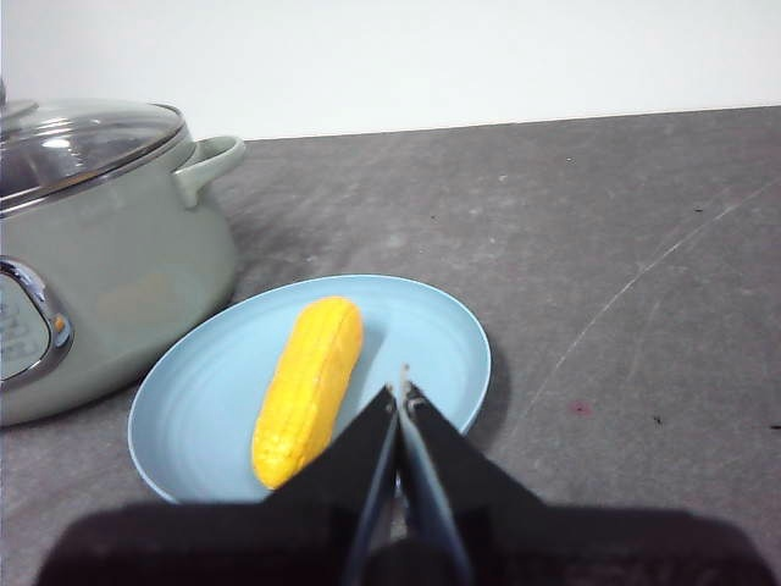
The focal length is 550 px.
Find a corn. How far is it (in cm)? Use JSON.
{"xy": [294, 426], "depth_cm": 26.4}
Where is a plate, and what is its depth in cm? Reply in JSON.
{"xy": [197, 405], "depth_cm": 32.9}
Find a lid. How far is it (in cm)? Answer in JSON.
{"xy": [77, 133], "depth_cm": 44.4}
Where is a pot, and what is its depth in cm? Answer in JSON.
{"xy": [117, 261], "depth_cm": 31.5}
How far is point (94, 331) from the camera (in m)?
0.314
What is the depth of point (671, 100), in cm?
68.0
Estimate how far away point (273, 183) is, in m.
0.677
